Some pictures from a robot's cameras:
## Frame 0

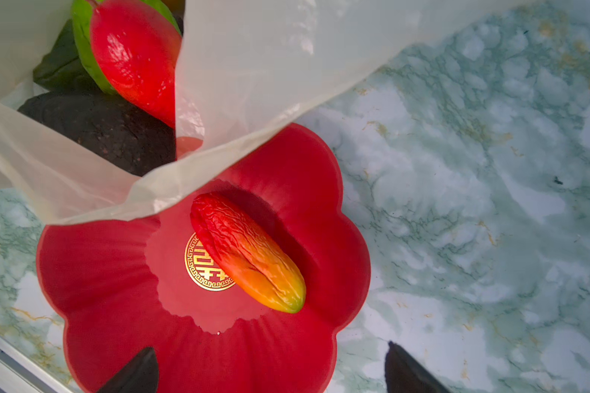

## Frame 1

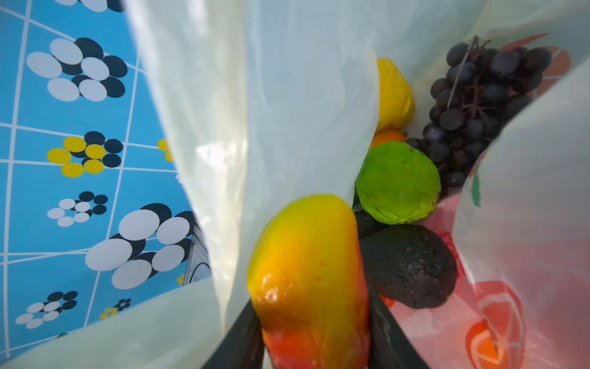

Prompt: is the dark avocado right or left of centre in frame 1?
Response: right

